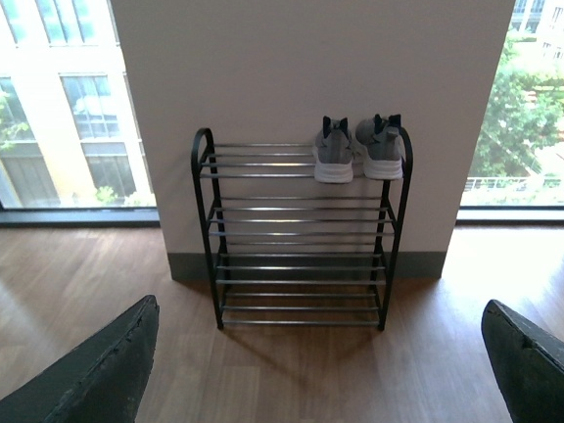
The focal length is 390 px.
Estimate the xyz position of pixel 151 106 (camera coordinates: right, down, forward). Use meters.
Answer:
(-0.313, -0.252, 0.945)

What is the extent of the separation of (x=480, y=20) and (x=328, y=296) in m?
0.771

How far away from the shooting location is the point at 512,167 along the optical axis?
1.402 m

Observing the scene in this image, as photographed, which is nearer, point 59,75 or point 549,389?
point 549,389

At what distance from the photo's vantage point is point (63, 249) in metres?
1.432

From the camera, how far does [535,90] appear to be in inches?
49.29

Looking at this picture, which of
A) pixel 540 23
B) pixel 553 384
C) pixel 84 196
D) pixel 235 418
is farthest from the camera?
pixel 84 196

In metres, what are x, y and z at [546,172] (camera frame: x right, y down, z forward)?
(0.975, -0.143, 1.408)

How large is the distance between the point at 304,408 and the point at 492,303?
0.885 m

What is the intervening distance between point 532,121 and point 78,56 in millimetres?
1534

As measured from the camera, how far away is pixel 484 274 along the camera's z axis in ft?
4.092

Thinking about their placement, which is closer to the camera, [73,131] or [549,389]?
[549,389]

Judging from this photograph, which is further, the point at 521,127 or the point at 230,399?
the point at 521,127

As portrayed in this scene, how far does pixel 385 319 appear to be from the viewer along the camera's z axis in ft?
3.432

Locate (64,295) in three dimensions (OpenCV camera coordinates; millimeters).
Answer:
(-682, 263, 1219)

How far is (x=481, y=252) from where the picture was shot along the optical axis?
1347 mm

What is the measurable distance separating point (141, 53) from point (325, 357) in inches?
33.37

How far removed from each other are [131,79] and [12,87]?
0.750 meters

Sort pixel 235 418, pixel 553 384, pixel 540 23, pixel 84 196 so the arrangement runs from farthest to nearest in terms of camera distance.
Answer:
1. pixel 84 196
2. pixel 540 23
3. pixel 235 418
4. pixel 553 384

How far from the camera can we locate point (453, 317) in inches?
42.94

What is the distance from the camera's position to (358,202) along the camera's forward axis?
1088 millimetres

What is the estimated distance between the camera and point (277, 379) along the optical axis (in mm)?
936

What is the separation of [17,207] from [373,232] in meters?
1.442
